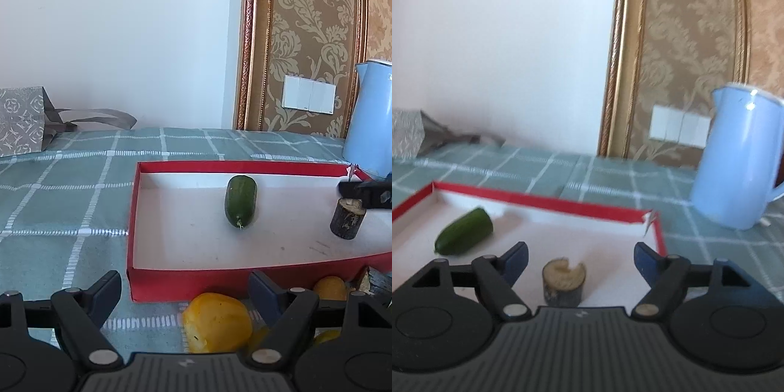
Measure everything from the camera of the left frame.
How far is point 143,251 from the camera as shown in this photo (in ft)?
0.768

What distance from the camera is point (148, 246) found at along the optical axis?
0.242 metres

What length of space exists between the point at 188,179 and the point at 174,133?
24.6cm

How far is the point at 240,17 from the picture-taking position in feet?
1.889

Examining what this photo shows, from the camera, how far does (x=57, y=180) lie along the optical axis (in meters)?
0.350

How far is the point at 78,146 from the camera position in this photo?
0.471 m

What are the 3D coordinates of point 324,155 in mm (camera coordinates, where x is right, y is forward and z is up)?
(266, 529, 86)

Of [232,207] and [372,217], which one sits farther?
[372,217]

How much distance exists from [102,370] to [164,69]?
74.9 centimetres

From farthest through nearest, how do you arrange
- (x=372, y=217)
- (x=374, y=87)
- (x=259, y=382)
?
(x=374, y=87)
(x=372, y=217)
(x=259, y=382)

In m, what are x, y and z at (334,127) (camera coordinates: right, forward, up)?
(0.425, 0.757, 0.211)

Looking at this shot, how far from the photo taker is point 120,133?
544 millimetres

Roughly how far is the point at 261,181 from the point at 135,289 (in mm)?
237

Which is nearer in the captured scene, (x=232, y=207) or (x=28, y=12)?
(x=232, y=207)

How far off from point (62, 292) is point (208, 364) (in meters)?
0.062

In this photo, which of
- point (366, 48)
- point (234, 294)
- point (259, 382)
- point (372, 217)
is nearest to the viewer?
point (259, 382)

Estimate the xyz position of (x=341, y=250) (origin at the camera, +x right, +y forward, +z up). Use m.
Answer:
(0.149, 0.253, -0.054)

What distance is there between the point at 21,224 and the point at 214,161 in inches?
9.41

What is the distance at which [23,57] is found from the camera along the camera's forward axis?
589 millimetres

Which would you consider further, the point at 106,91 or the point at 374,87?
the point at 106,91

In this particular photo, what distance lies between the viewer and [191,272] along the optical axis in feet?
0.568

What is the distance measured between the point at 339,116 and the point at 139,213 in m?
0.723

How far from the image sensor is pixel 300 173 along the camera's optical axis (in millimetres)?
369
